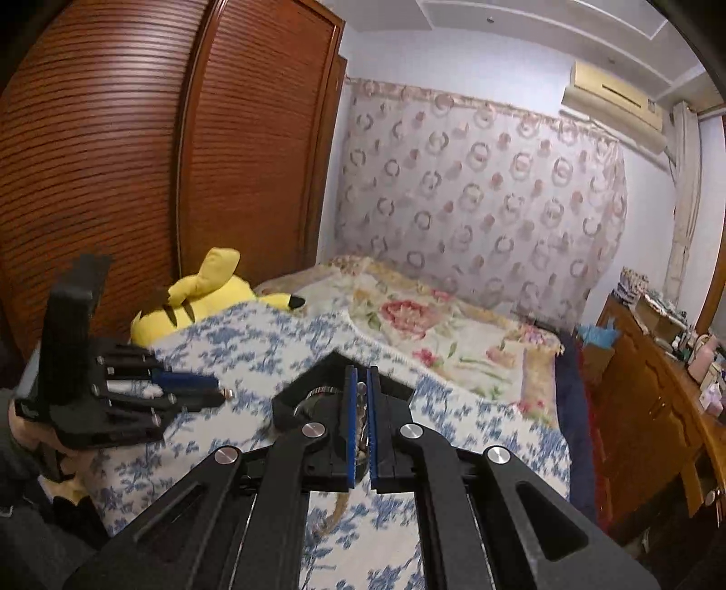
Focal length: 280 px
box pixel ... 295,400
